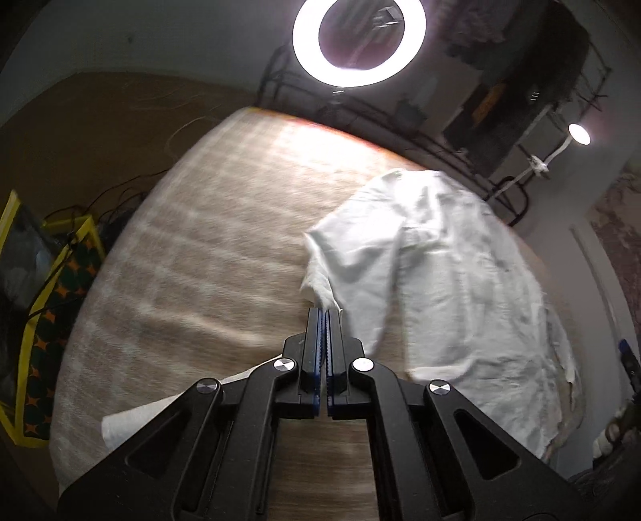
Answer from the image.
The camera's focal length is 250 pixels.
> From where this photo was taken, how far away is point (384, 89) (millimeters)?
1145 mm
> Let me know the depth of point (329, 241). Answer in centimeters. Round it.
27 cm
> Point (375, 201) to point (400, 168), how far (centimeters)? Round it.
17 cm
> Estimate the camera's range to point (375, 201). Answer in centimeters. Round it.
35 cm
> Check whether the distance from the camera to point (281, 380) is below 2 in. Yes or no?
no
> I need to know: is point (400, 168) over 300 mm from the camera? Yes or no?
yes
